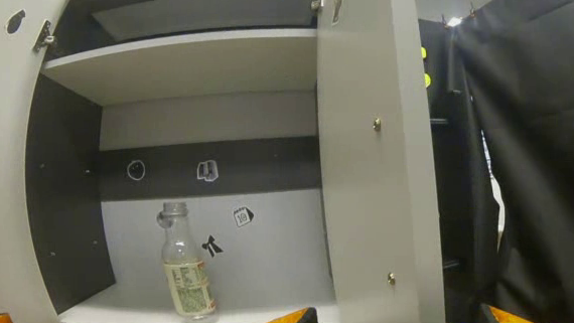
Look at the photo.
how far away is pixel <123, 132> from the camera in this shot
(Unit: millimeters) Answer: 687 millimeters
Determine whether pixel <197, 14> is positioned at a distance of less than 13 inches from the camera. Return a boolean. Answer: false
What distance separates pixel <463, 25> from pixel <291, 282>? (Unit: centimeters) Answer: 130.4 centimeters
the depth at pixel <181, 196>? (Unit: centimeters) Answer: 68.7 centimeters
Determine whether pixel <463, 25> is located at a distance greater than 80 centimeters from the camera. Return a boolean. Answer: true
